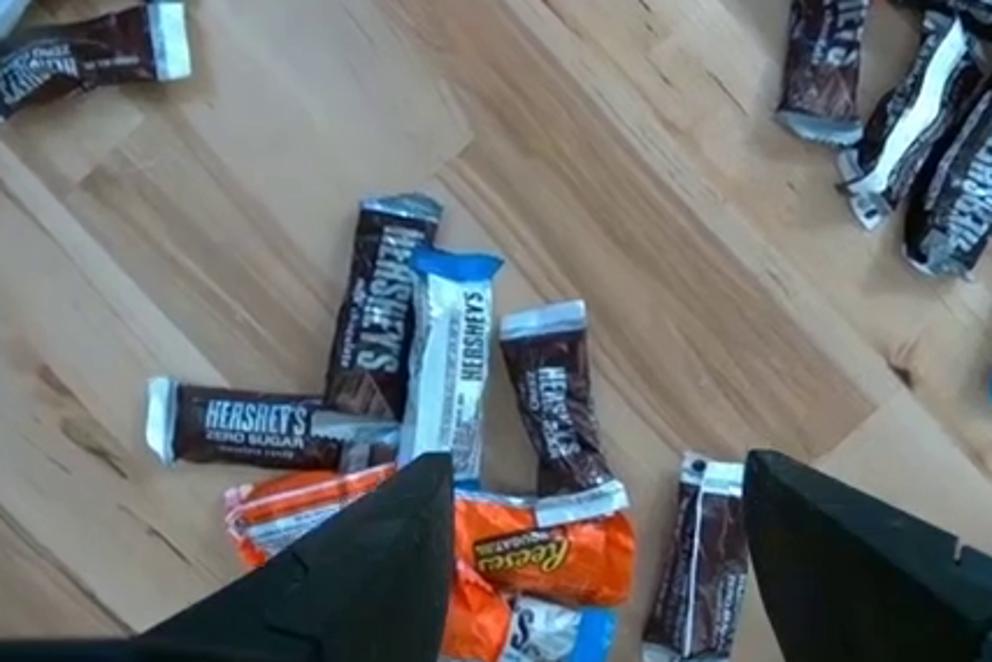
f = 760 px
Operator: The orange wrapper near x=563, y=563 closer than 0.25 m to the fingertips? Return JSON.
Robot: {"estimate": true}
